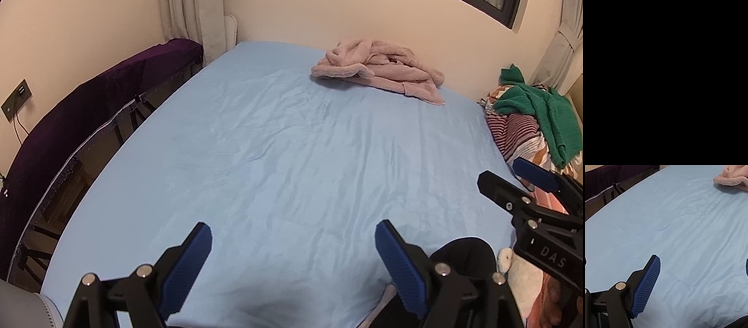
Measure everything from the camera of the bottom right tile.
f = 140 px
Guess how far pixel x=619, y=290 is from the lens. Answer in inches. 3.5
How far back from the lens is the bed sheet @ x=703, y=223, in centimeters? 60.0
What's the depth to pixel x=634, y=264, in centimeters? 55.1
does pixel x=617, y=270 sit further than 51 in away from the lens No.
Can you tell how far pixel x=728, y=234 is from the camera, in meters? 0.535
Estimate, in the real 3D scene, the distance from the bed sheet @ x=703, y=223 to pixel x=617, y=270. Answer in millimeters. 413
